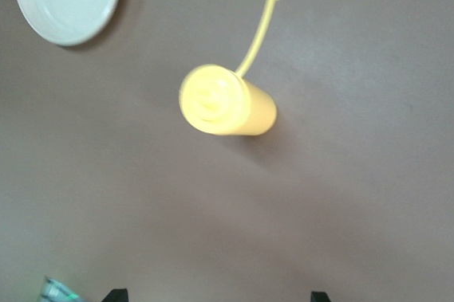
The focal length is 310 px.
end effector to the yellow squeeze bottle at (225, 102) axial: 12.5 centimeters
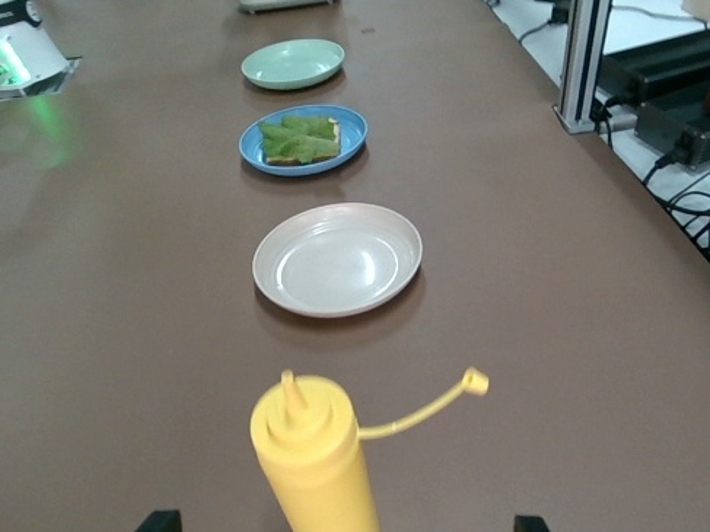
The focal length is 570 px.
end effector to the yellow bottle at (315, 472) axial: 14.3 centimeters
